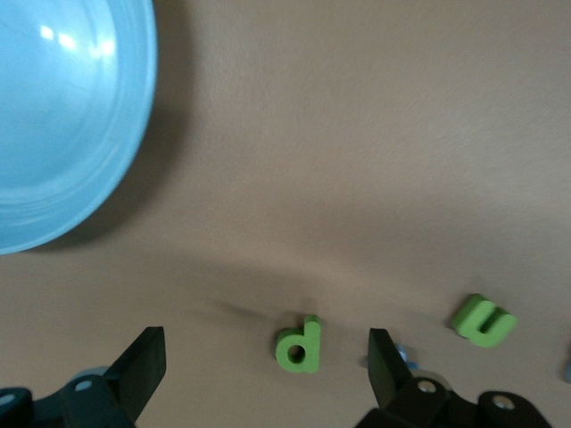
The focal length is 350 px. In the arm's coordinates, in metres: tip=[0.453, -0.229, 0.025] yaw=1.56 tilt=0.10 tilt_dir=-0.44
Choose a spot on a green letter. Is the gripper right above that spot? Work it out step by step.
Green letter: at (302, 341)
Spot straight below the gripper: (272, 317)
Offset right in the picture ≈ 0.016 m
Offset up in the picture ≈ -0.011 m
Picture right, in the arm's axes = (cos(yaw), sin(yaw)) = (cos(1.56), sin(1.56)) = (0.011, 1.000)
Picture up, in the arm's axes = (-sin(yaw), cos(yaw)) = (-1.000, 0.011)
Move = offset right × picture right + offset up × picture up = 0.016 × (0.011, 1.000) + (-0.011) × (-1.000, 0.011) = (0.011, 0.016) m
New position = tip + move = (0.453, -0.229) + (0.011, 0.016) = (0.464, -0.213) m
Length of the move = √(0.011² + 0.016²) = 0.019 m
Lined up (within 0.02 m)? 0.019 < 0.02, so yes
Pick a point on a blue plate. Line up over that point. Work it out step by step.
Blue plate: at (78, 58)
Spot straight below the gripper: (272, 317)
Offset right in the picture ≈ -0.089 m
Offset up in the picture ≈ 0.138 m
Picture right, in the arm's axes = (cos(yaw), sin(yaw)) = (cos(1.56), sin(1.56)) = (0.011, 1.000)
Picture up, in the arm's axes = (-sin(yaw), cos(yaw)) = (-1.000, 0.011)
Move = offset right × picture right + offset up × picture up = -0.089 × (0.011, 1.000) + 0.138 × (-1.000, 0.011) = (-0.139, -0.087) m
New position = tip + move = (0.453, -0.229) + (-0.139, -0.087) = (0.314, -0.316) m
Length of the move = √((-0.139)² + (-0.087)²) = 0.164 m
Already lined up (within 0.02 m)? 0.164 ≥ 0.02, so no
